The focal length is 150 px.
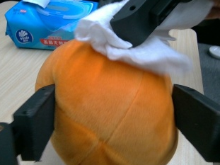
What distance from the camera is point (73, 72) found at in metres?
0.078

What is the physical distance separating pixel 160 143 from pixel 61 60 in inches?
2.59

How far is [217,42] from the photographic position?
1327 mm

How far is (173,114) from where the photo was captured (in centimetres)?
8.9

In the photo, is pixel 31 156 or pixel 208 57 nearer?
pixel 31 156

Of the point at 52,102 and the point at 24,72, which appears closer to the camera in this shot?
the point at 52,102

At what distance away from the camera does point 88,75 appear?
86mm

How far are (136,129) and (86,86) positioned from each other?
0.035m

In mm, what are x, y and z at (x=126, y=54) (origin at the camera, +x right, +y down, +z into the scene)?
(8, -14, 79)

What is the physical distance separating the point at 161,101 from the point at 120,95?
0.030 m

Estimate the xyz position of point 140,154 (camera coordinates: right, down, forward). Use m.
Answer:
(0.017, 0.039, 0.085)

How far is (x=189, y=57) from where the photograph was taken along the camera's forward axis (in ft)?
1.015

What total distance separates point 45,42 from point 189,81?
266mm

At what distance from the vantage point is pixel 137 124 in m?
0.082

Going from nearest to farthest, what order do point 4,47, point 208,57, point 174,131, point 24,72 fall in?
point 174,131 → point 24,72 → point 4,47 → point 208,57

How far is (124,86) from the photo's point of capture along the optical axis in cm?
7.3

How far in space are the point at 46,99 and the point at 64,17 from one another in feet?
0.807

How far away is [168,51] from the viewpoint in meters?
0.084

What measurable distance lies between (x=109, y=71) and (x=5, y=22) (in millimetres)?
435

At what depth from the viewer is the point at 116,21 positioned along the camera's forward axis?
7.0 centimetres

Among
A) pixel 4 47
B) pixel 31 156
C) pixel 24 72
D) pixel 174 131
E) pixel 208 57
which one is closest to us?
pixel 31 156

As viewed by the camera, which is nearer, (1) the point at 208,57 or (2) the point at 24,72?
(2) the point at 24,72

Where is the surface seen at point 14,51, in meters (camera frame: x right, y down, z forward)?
(-0.195, -0.064, 0.299)
